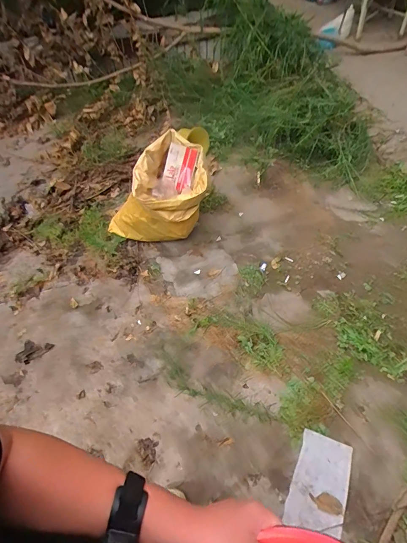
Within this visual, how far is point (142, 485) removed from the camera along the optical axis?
0.38 meters

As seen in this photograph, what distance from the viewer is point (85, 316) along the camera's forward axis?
1.66m

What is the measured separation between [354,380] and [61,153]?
7.564 feet

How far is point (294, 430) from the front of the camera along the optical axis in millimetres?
1369

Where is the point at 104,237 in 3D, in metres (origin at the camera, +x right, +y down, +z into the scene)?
(-0.571, -0.195, 1.907)

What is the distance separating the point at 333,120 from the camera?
2174 mm

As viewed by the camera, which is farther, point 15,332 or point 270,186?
point 270,186

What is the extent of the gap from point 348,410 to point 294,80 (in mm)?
2199

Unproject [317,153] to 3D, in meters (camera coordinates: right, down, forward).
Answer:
(0.769, -0.795, 2.243)

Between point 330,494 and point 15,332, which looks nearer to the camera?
point 330,494

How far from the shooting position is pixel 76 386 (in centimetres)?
147.0

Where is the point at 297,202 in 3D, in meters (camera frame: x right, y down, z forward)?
(0.599, -0.443, 2.116)

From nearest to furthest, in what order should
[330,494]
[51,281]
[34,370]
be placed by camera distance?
[330,494] → [34,370] → [51,281]

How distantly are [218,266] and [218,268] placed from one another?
0.63 inches

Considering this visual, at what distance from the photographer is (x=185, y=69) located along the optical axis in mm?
2521

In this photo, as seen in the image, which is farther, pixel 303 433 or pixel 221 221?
pixel 221 221

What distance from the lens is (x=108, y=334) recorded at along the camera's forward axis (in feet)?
5.31

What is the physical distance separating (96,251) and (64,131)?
4.051ft

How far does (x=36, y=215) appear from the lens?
2.06m

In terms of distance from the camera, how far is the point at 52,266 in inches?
72.96

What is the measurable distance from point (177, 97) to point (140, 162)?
1.35 meters

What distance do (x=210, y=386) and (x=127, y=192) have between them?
4.420 ft

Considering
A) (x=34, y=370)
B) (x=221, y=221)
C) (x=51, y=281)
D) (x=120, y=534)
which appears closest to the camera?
(x=120, y=534)
